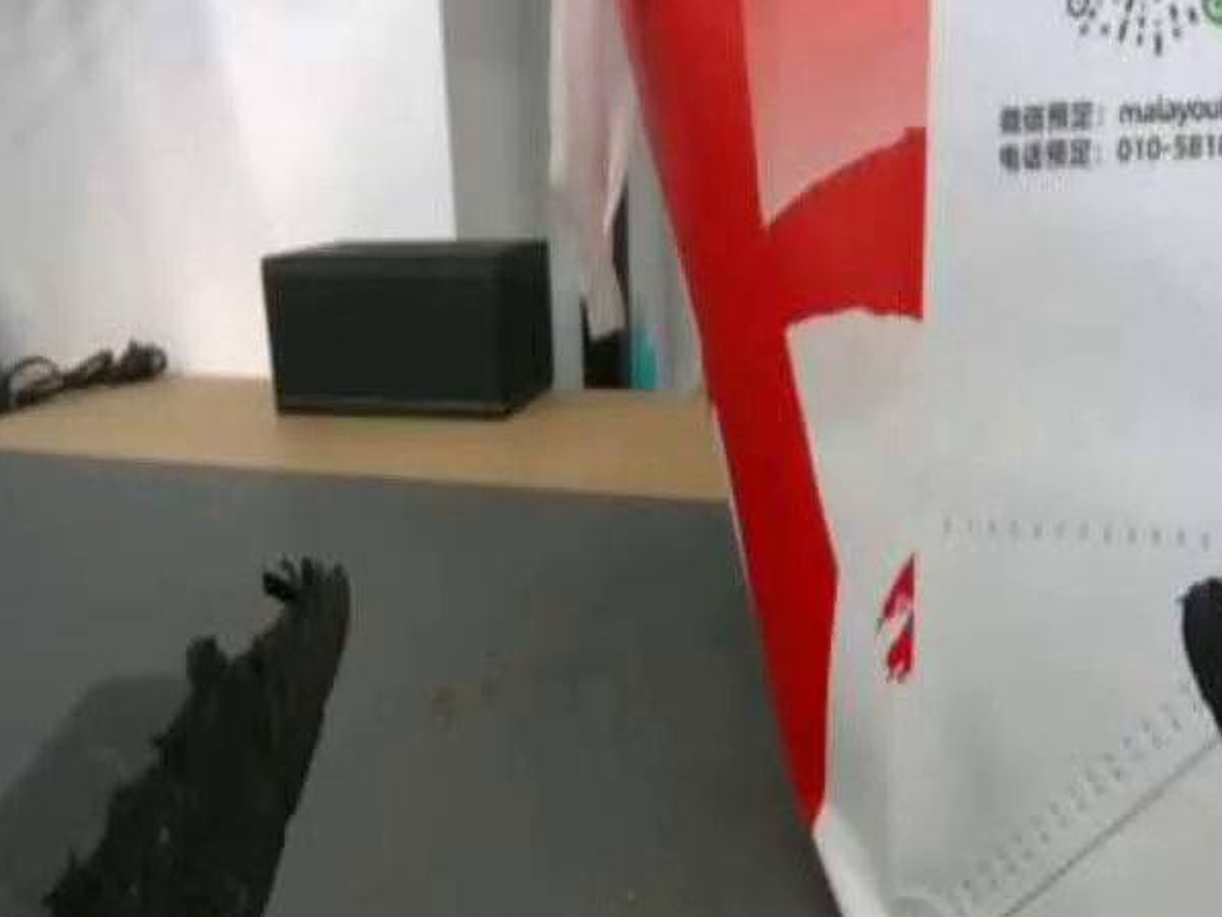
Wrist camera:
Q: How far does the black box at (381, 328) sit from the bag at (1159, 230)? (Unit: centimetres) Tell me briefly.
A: About 67 cm, straight-line.
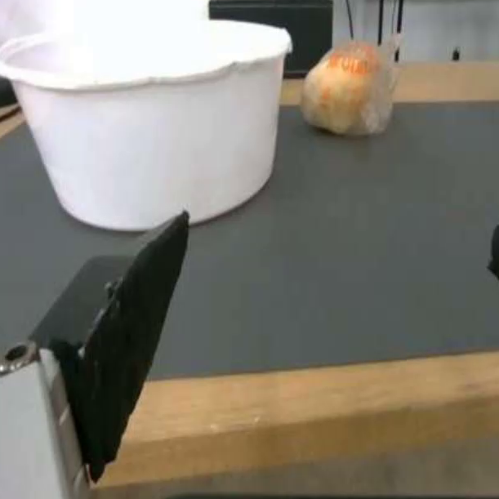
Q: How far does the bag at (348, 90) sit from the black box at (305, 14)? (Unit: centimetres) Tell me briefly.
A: About 27 cm, straight-line.
